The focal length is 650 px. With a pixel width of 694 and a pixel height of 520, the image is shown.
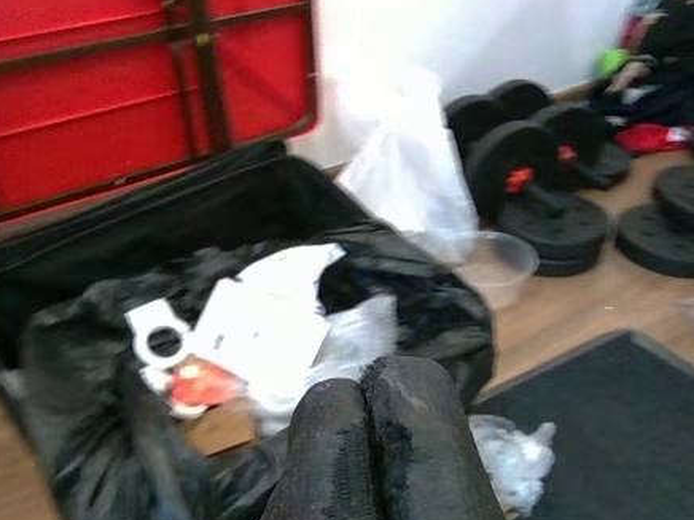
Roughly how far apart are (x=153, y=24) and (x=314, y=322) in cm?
56.3

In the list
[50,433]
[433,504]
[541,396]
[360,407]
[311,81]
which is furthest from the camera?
[311,81]

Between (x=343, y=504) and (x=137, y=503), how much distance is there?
52.8 centimetres

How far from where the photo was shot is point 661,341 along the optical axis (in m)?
1.017

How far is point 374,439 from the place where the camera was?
7.9cm

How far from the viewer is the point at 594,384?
36.96 inches

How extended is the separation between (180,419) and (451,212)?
2.140 ft

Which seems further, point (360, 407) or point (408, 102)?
point (408, 102)

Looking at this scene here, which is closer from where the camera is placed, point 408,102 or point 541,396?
point 541,396

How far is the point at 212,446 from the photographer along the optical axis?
2.243 feet

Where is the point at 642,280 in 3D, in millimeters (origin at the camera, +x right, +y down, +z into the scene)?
(529, 38, 1156)

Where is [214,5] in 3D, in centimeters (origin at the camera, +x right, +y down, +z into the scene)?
(-21.2, -40.7, 103.8)

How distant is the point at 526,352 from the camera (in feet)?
3.293

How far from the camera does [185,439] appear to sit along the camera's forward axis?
0.576m

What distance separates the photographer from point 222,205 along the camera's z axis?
872 mm

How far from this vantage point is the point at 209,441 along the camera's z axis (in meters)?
0.690

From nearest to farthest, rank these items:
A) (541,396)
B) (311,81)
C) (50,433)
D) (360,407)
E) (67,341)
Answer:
(360,407) → (50,433) → (67,341) → (541,396) → (311,81)

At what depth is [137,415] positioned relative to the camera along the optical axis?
23.10 inches

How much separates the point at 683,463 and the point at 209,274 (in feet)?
2.143

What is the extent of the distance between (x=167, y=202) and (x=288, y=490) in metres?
0.788

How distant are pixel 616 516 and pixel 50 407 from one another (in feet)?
2.121

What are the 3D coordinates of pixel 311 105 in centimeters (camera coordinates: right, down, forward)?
(-6.6, -28.9, 121.8)
